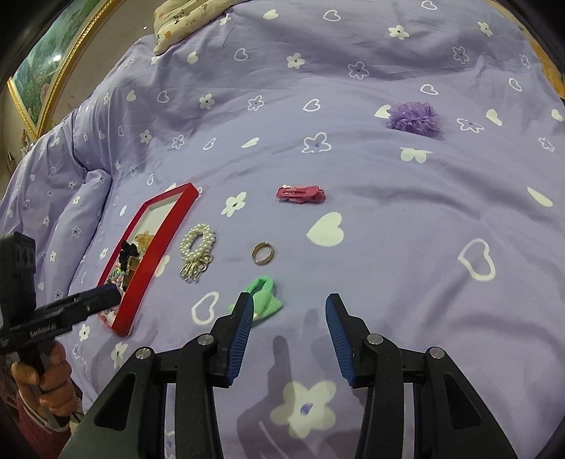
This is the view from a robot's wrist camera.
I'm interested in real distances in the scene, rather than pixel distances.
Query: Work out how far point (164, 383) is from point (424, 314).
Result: 14.7 centimetres
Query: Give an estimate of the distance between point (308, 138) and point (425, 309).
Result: 28.0 centimetres
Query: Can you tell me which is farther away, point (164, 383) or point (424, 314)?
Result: point (424, 314)
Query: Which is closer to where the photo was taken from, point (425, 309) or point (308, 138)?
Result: point (425, 309)
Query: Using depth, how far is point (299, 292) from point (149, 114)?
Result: 66.4 centimetres
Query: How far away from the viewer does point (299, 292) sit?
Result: 17.5 centimetres
